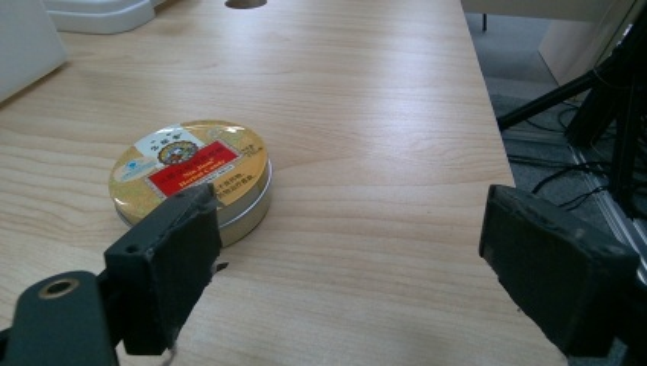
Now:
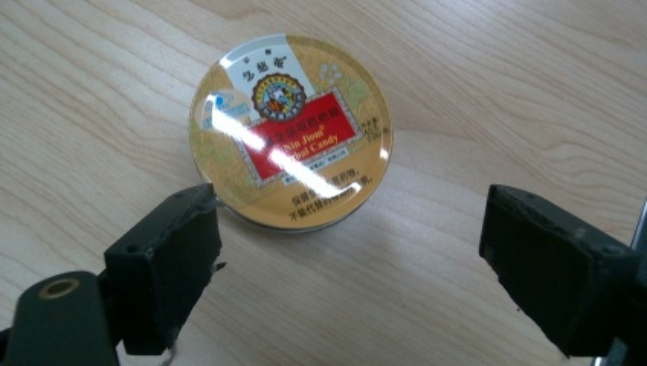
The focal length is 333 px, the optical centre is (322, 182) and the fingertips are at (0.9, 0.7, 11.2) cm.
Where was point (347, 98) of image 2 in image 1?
[228, 140]
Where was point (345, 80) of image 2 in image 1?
[225, 133]
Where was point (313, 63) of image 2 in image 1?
[201, 131]
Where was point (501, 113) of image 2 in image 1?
[365, 138]
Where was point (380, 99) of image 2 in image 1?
[253, 135]
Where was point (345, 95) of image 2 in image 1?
[227, 139]
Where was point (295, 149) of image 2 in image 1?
[192, 175]
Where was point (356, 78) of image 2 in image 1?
[233, 130]
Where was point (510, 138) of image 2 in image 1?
[378, 148]
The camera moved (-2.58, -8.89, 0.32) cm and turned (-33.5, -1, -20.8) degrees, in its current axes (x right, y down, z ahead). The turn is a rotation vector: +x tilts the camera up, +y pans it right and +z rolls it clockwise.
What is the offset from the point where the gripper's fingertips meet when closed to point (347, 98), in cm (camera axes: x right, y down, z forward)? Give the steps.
Match in image 1: (228, 140)
Lens distortion: small
Corrected for the turn = (228, 140) rotated by (33.5, 1, 20.8) degrees = (275, -145)
Disparity in y = -145 - 98 = -243 px
Pixels from centre = -145 - 182 = -327 px
Depth = (focal length * move down - pixels from centre * move ahead) / disparity = (333 * (-8.89) - (-327) * 0.32) / (-243) = (-2960.37 - (-104.64)) / (-243) = -2855.73 / (-243) = 11.8 cm
Right of the camera = (x - centre x) * depth / focal length = (347 - 322) * 11.8 / 333 = 0.9 cm
Down from the camera = (y - centre y) * depth / focal length = (98 - 182) * 11.8 / 333 = -3.0 cm
From the fingertips = (right, down, depth) - fingertips = (0.9, -3.0, 11.8) - (0.9, 0.7, 11.2) = (0.0, -3.7, 0.6) cm
Between the fingers? no
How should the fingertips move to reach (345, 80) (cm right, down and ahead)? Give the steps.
Match in image 1: (225, 133)
Lens distortion: small
Corrected for the turn = (225, 133) rotated by (33.5, 1, 20.8) degrees = (274, -159)
Disparity in y = -159 - 80 = -239 px
Pixels from centre = -159 - 182 = -341 px
Depth = (focal length * move down - pixels from centre * move ahead) / disparity = (333 * (-8.89) - (-341) * 0.32) / (-239) = (-2960.37 - (-109.12)) / (-239) = -2851.25 / (-239) = 11.9 cm
Right of the camera = (x - centre x) * depth / focal length = (345 - 322) * 11.9 / 333 = 0.8 cm
Down from the camera = (y - centre y) * depth / focal length = (80 - 182) * 11.9 / 333 = -3.6 cm
From the fingertips = (right, down, depth) - fingertips = (0.8, -3.6, 11.9) - (0.9, 0.7, 11.2) = (-0.1, -4.3, 0.7) cm
Between the fingers? no
